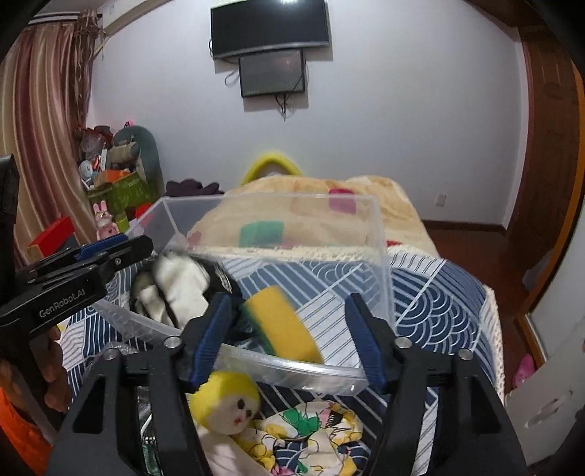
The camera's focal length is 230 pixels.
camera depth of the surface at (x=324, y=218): 9 inches
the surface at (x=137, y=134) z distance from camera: 50 inches
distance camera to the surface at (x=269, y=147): 56 inches
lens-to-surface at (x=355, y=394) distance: 5 inches
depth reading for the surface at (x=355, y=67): 41 inches
